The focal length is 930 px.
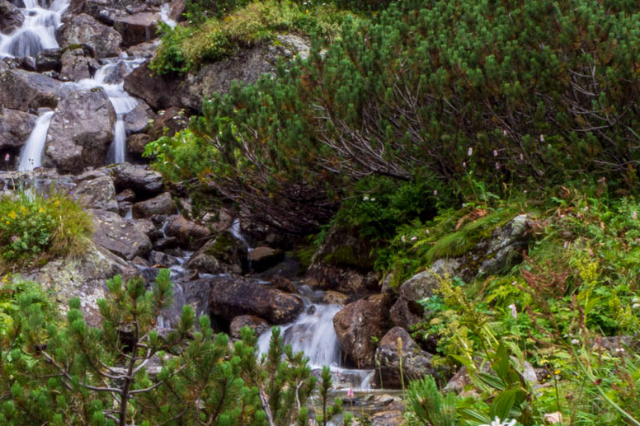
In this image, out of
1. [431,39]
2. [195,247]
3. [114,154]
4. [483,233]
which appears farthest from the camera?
[114,154]

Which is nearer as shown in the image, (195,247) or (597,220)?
(597,220)

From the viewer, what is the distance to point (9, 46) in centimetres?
1544

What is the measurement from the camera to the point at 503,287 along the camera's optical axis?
20.1 ft

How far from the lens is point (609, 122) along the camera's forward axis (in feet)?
22.4

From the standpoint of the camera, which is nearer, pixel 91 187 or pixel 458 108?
pixel 458 108

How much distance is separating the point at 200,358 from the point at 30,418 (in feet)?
2.36

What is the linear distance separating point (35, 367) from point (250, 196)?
503 cm

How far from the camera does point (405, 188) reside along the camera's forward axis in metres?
8.29

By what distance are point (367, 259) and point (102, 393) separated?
5.05m

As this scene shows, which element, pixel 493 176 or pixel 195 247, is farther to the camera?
pixel 195 247

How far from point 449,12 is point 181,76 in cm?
512

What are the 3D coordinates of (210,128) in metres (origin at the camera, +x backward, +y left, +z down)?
(-9.25, 1.09, -0.83)

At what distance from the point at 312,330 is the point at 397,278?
956 mm

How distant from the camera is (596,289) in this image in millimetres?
5610

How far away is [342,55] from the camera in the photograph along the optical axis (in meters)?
8.63

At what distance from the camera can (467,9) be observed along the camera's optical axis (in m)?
8.82

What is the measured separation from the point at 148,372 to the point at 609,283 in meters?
3.01

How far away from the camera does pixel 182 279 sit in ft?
31.0

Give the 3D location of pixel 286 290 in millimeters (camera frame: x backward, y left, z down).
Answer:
(-8769, 318, 742)

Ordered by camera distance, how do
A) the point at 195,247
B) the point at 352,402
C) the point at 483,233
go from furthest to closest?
the point at 195,247 > the point at 483,233 > the point at 352,402

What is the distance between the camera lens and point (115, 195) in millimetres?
11339

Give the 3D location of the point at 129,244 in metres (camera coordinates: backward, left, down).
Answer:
(-9.90, 2.04, 0.34)
